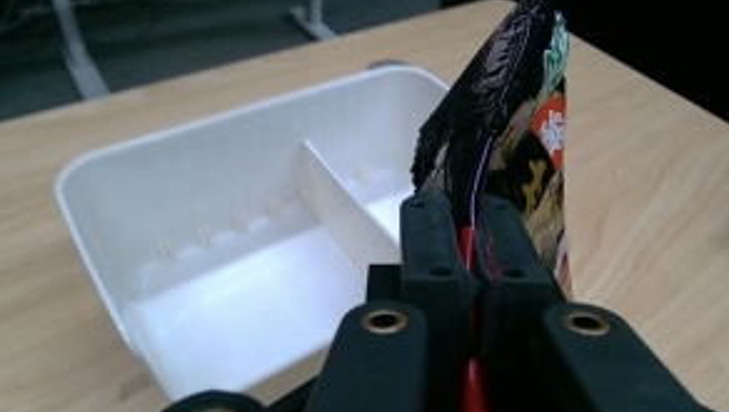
> Am I right that the point at (475, 313) is closer to the camera than the point at (68, 363), or not?
yes
> Compute the depth of the packet at (513, 123) in camera coordinates.
approximately 12.9 centimetres
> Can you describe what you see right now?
My dark gripper is holding a shiny, colourful packet beside an empty white divided bin on a light table.
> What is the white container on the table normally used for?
It is normally used for storing and sorting items.
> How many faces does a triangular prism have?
Five faces
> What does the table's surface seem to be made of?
Wood or wood laminate
> Tell me the distance from the viewpoint to the tray at (233, 248).
approximately 35.5 centimetres
> distance from the tray at (233, 248) to the packet at (513, 123)?
approximately 26.0 centimetres
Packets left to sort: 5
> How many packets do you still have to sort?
5 packets
